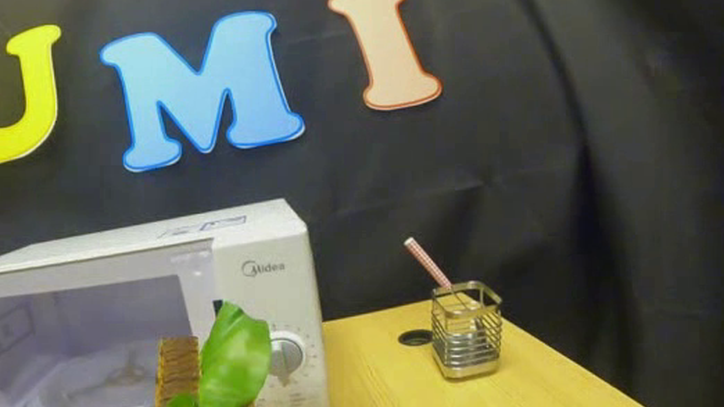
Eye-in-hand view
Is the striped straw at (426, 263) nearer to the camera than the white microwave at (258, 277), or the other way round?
white microwave
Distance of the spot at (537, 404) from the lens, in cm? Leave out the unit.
40.1
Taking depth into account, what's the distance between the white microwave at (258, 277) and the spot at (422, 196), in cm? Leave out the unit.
52.0
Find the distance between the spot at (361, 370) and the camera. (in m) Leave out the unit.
0.552
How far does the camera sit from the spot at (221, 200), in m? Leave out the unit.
0.756
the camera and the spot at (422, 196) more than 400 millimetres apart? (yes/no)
yes
